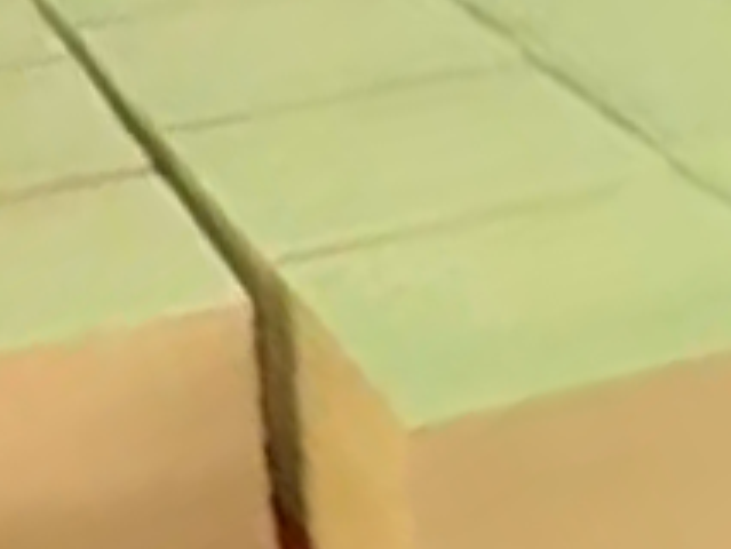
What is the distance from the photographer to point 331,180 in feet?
2.524

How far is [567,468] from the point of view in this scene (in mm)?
650

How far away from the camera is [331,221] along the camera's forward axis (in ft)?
2.444

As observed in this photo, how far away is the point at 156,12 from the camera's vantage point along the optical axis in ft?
3.103

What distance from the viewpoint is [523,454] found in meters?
0.642

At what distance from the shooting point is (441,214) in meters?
0.750

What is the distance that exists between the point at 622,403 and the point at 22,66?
344mm

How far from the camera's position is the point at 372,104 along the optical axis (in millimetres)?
825

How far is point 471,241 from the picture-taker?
0.735 meters

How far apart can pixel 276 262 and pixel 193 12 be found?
24.6 cm

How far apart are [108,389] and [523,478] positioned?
5.55 inches

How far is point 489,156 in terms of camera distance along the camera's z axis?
78.2 cm

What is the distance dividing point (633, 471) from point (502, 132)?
0.592 ft

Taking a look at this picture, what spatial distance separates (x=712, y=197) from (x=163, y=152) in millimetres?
207

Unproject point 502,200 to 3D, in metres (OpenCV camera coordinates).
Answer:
(0.049, -0.026, 0.760)

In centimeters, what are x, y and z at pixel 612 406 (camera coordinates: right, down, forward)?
(7.6, 4.1, 65.7)

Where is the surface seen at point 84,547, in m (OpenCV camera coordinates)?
(-0.097, 0.095, 0.714)
